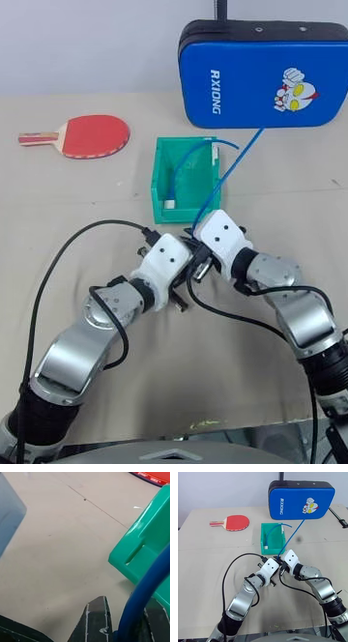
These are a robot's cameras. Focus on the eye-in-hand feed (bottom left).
The distance between the camera and pixel (63, 590) comes out to 17.9 centimetres.
The depth of pixel (142, 529) is 14.8 centimetres.
Relative to pixel (32, 601), pixel (77, 479) is further back by 18.7 centimetres.
